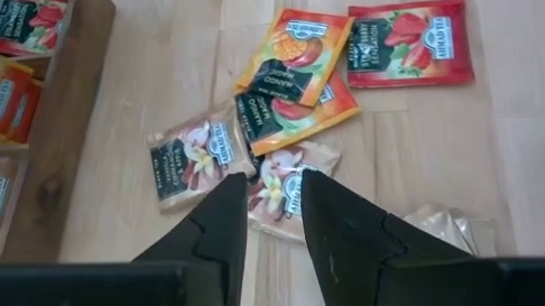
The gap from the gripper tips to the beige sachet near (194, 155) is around sixteen centimetres.
